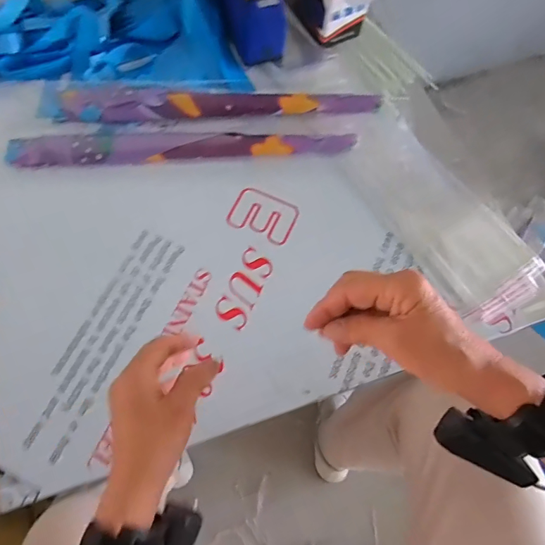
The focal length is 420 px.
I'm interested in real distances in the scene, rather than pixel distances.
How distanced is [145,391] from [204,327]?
0.21 meters

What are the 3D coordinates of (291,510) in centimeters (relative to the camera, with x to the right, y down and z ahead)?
(3.7, 49.5, 84.8)

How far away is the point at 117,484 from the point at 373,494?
72.5 centimetres

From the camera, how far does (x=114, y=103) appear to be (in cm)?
63.7

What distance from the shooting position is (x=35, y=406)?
1.614 ft

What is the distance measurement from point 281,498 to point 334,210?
2.007ft

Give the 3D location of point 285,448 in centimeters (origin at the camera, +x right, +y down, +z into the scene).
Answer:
(2.6, 38.4, 89.3)

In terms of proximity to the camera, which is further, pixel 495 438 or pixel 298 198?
pixel 298 198

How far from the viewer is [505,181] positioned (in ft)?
4.06

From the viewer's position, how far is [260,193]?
0.62 meters

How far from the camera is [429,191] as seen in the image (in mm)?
630

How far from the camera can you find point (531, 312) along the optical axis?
0.57 meters

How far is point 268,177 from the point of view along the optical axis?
2.070 feet

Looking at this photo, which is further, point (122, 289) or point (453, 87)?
point (453, 87)

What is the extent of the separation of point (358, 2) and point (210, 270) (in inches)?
19.27

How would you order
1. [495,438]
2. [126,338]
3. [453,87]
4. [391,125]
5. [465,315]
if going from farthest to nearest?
[453,87] > [391,125] > [465,315] > [126,338] > [495,438]

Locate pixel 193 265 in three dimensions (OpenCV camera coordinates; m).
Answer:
(-0.109, -0.009, 0.570)

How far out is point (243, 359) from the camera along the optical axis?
1.719 feet

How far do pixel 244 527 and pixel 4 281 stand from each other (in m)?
0.65

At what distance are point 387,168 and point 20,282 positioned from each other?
54.0cm

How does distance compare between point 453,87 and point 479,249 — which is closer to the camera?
point 479,249

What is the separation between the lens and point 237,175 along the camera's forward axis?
2.053 feet

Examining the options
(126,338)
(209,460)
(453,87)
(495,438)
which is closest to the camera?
(495,438)
